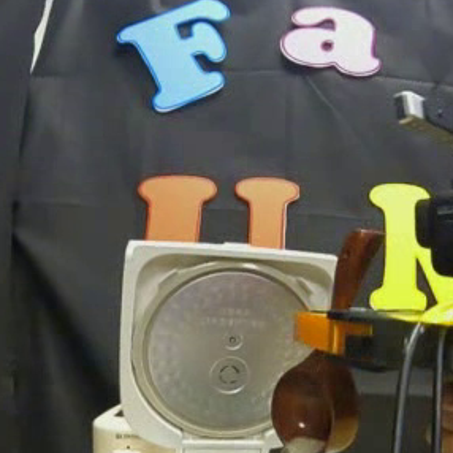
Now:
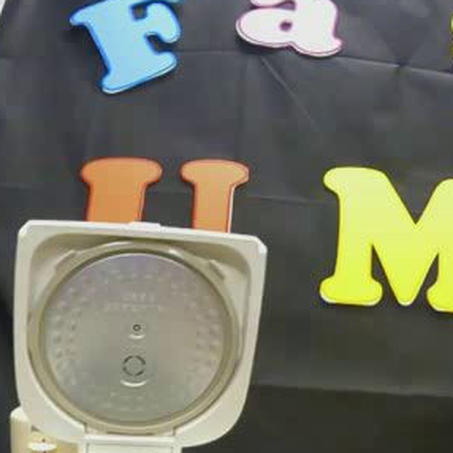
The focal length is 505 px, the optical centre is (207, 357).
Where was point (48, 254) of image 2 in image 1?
[152, 273]
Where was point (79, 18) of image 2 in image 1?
[126, 36]
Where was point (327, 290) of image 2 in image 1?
[376, 301]
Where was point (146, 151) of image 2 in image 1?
[201, 169]
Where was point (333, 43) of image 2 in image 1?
[372, 63]
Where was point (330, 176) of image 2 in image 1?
[375, 192]
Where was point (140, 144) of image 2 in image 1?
[194, 162]
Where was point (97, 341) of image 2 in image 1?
[195, 353]
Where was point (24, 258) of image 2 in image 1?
[131, 277]
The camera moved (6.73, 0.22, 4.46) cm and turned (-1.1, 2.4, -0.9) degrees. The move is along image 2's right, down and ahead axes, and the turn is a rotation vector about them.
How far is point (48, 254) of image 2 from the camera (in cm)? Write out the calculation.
Match in image 1: (152, 273)
Lens distortion: too large to triangulate
Estimated depth ≈ 40.8 cm
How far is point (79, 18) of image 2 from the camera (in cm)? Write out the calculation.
Match in image 1: (126, 36)
Lens distortion: too large to triangulate
Estimated depth ≈ 82.1 cm
